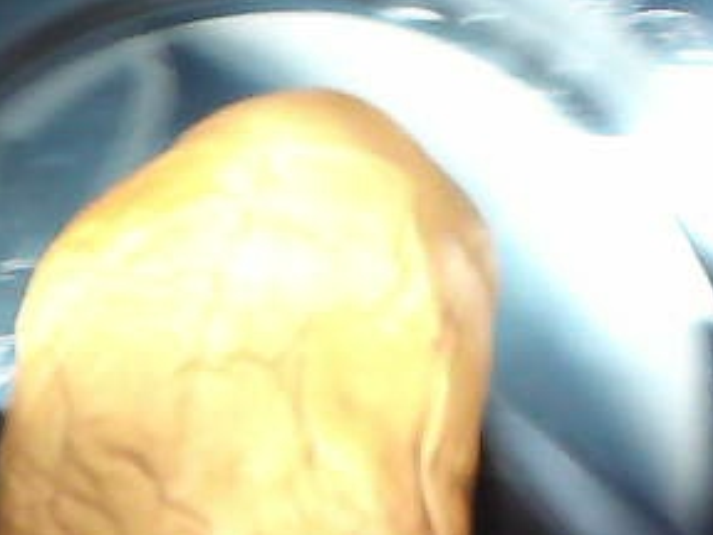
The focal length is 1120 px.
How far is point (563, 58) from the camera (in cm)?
15.5
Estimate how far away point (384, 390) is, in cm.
9.6
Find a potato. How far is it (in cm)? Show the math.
Pixel: (238, 464)
Edge pixels: (9, 422), (477, 446)
Apparent size = sqrt((477 - 9)^2 + (446 - 422)^2) = 469 px
Actual size ≈ 4.1 cm
Depth = focal length * actual size / apparent size = 1120 * 4.1 / 469 = 9.8 cm
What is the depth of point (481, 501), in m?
0.101
